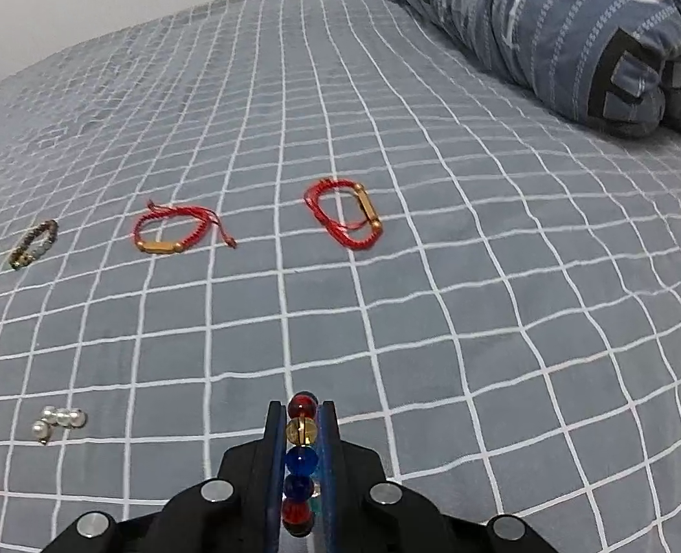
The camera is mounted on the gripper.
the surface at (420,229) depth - 28.8 centimetres
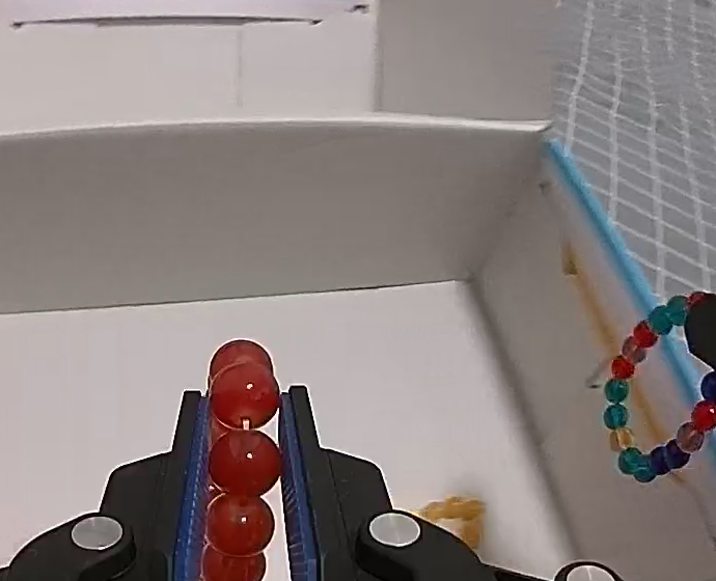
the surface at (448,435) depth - 32.9 centimetres
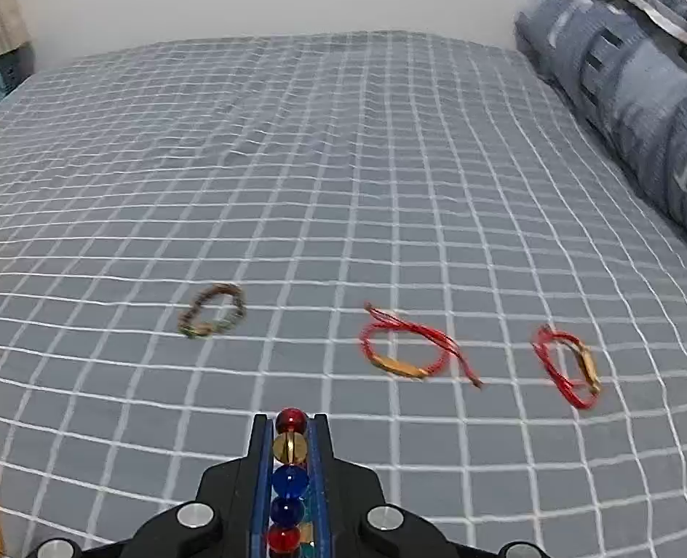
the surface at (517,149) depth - 69.6 centimetres
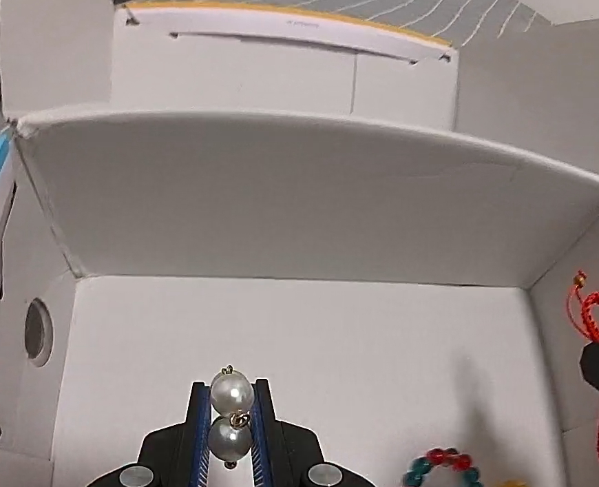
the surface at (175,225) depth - 21.0 centimetres
